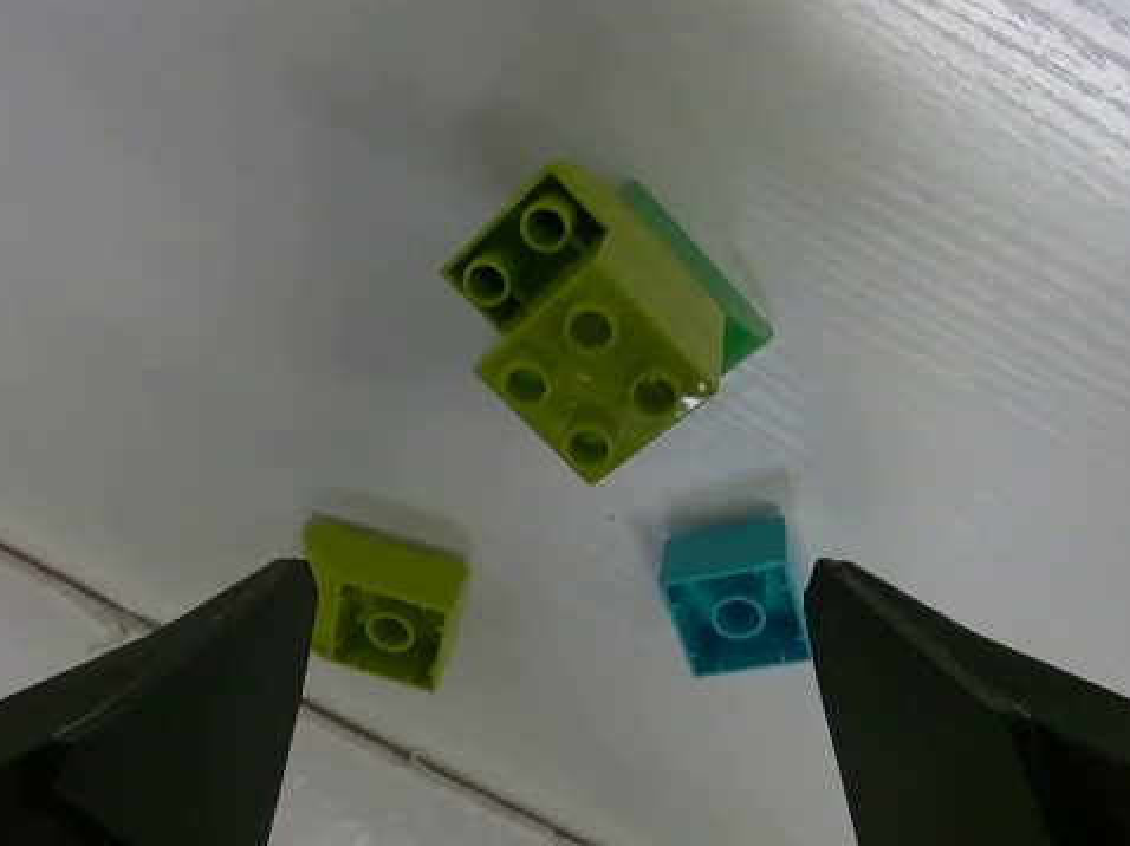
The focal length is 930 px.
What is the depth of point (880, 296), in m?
0.204
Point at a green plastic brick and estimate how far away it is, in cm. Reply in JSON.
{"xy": [386, 594], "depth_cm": 24.2}
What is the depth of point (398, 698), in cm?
29.1
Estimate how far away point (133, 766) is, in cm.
8.7
